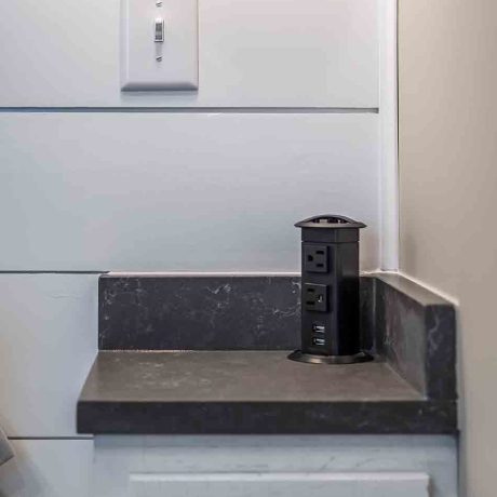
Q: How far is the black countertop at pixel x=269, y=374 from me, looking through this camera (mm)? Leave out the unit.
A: 1796
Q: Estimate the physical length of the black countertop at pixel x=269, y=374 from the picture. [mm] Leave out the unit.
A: 489
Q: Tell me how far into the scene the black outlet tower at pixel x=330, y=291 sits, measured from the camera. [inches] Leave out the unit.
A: 73.8
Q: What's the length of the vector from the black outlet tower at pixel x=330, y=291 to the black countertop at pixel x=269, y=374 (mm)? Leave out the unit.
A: 169
